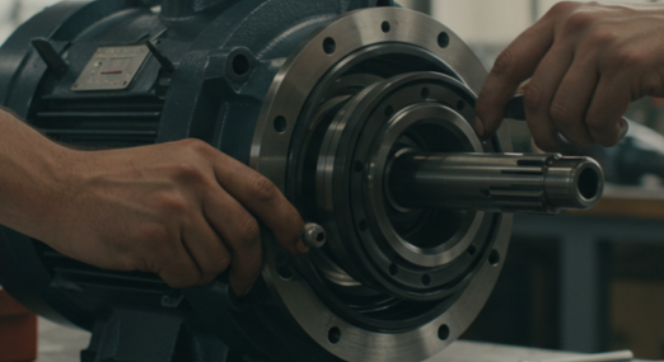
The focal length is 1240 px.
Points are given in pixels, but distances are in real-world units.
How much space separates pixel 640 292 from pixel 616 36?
221 centimetres

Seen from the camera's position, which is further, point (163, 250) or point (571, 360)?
point (571, 360)

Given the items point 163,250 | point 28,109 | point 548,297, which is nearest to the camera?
point 163,250

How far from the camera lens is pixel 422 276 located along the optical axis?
110 cm

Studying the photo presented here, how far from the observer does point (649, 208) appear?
109 inches

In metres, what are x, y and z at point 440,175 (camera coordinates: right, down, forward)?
(0.09, 0.00, 1.05)

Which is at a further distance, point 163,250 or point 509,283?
point 509,283

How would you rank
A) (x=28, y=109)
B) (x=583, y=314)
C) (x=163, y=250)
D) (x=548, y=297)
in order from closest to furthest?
(x=163, y=250) < (x=28, y=109) < (x=583, y=314) < (x=548, y=297)

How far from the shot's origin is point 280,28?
3.66 feet

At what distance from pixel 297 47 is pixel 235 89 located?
7 cm

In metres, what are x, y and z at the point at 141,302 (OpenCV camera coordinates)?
(-0.18, 0.11, 1.16)

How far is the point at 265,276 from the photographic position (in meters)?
1.03

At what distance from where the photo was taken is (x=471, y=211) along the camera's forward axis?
1.11m

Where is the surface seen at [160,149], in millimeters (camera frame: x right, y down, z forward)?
(-143, -27, 1034)

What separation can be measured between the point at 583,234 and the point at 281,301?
6.38 ft

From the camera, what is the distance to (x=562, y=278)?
289 centimetres

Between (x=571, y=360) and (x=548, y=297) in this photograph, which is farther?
(x=548, y=297)

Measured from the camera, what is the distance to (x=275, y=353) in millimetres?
1087

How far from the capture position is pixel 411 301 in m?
1.15

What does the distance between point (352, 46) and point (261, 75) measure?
0.09m

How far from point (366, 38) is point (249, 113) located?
13 cm

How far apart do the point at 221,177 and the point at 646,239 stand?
196cm

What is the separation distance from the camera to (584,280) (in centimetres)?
286
